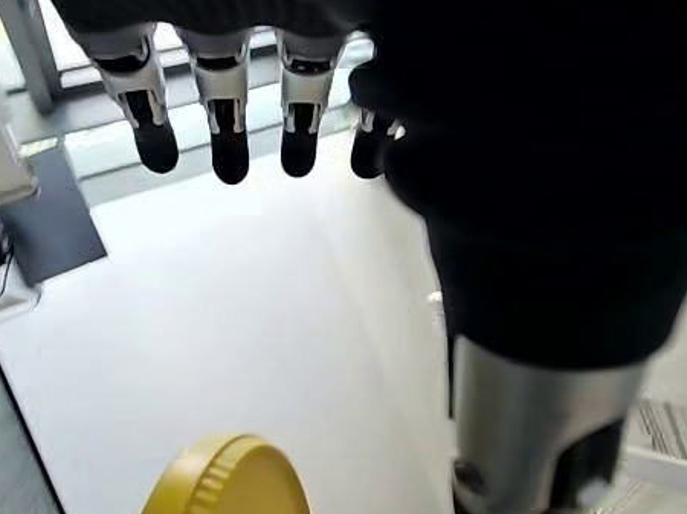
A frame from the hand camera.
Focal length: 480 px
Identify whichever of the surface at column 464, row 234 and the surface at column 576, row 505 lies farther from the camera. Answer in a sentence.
The surface at column 576, row 505 is deeper.
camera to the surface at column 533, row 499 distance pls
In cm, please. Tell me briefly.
Depth: 11.0 cm.
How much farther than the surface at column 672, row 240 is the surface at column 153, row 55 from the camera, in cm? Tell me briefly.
5.3 cm.
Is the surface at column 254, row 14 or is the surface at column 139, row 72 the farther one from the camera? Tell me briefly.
Probably the surface at column 139, row 72.
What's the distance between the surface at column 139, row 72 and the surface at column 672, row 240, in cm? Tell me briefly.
approx 12.5 cm
